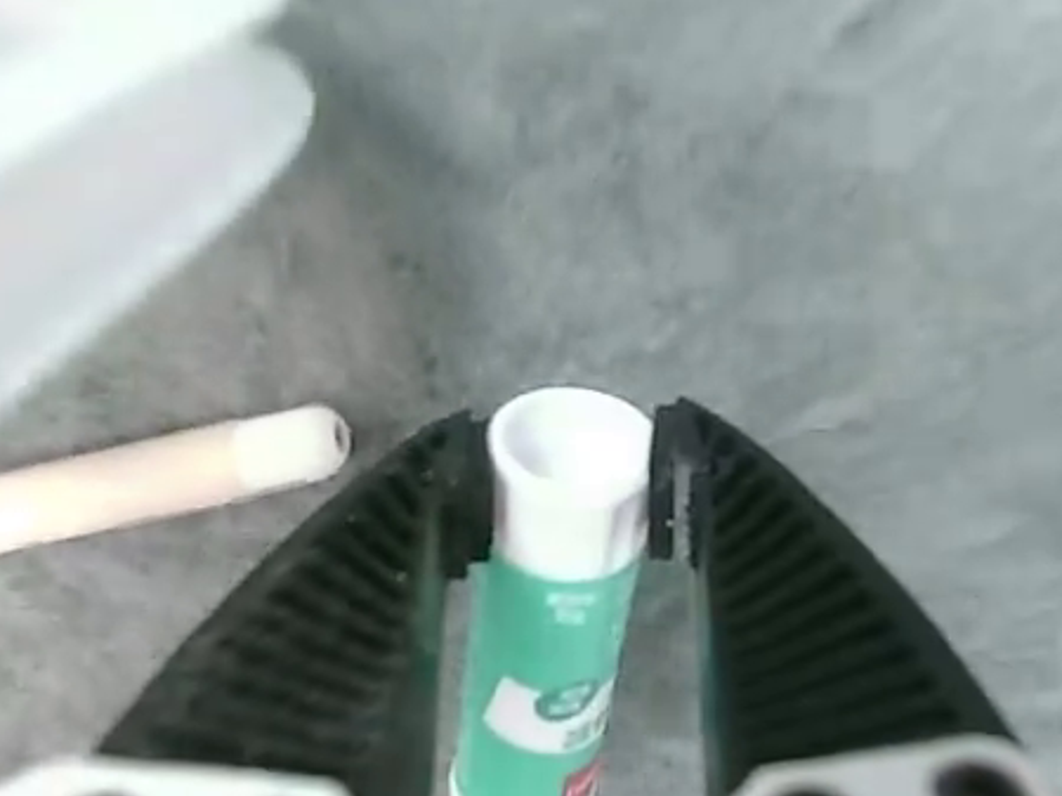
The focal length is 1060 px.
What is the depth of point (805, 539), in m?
0.109
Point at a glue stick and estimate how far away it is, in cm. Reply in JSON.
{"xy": [558, 662], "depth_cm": 13.0}
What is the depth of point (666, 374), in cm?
16.1
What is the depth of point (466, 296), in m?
0.159
